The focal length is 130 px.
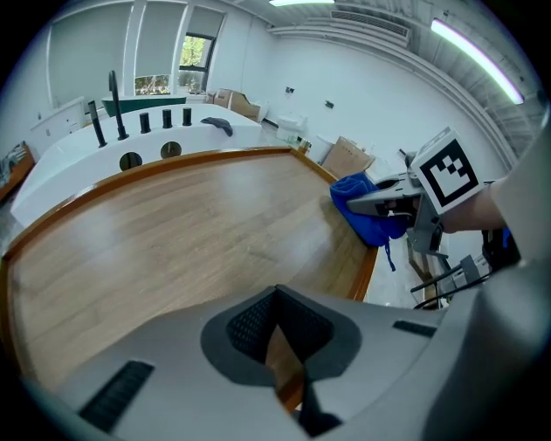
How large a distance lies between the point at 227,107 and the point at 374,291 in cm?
348.5

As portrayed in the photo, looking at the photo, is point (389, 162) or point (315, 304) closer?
point (315, 304)

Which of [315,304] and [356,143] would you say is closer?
[315,304]

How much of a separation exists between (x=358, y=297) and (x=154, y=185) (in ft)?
0.96

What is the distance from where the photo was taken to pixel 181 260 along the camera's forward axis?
0.10 m

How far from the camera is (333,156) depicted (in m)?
1.94

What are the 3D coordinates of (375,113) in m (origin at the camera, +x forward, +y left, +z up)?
(1.737, -1.890, 2.049)

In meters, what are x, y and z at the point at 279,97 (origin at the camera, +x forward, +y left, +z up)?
(2.654, -0.110, 3.148)

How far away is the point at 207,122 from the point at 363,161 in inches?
81.28

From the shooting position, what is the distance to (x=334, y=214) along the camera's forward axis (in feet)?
0.73

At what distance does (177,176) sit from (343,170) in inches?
89.45

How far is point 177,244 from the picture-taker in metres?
0.11

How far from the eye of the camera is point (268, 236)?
0.494ft

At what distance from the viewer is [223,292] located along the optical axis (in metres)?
0.10

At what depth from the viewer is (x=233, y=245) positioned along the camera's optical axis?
0.13 m

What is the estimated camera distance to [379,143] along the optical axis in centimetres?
193.9

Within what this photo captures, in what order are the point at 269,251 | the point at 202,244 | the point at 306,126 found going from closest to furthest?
the point at 202,244 → the point at 269,251 → the point at 306,126

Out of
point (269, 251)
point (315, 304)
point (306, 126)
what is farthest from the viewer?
point (306, 126)

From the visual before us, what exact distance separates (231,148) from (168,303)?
243 millimetres

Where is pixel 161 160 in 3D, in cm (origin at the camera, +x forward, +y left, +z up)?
(14.2, 16.1, 8.5)

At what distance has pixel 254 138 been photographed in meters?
0.82

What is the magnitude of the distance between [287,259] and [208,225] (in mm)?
93

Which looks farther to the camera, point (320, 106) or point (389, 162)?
point (320, 106)
